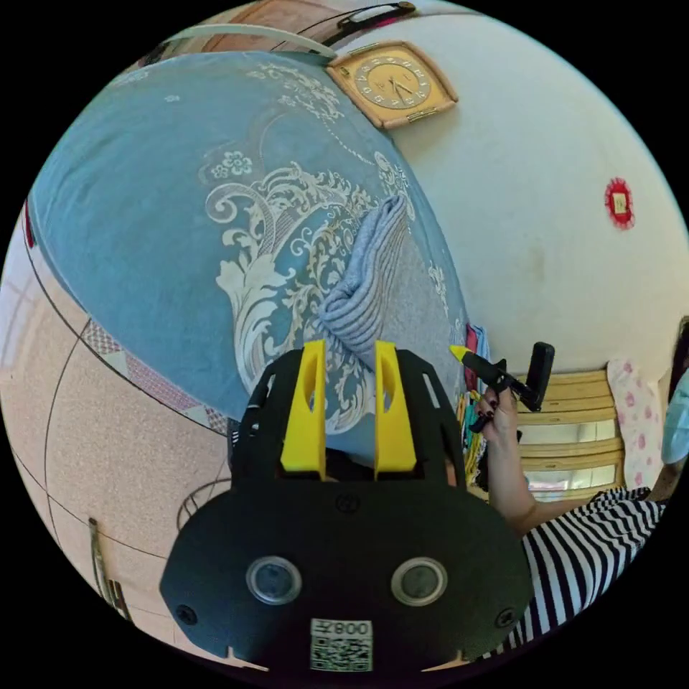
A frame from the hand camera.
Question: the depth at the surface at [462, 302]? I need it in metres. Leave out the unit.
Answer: 0.946

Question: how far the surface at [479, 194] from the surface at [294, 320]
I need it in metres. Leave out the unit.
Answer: 0.877

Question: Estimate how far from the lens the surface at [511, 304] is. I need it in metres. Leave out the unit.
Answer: 0.876

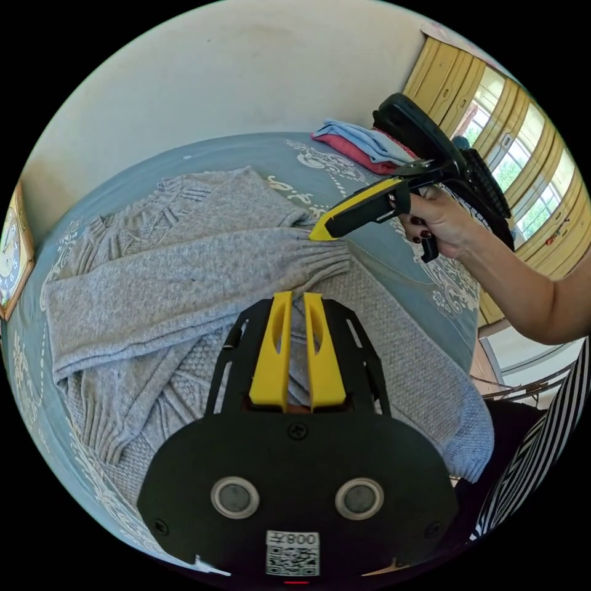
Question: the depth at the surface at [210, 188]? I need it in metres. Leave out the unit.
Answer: 0.234

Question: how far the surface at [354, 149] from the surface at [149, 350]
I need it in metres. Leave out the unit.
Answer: 0.642

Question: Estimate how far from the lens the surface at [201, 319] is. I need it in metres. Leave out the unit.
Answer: 0.142

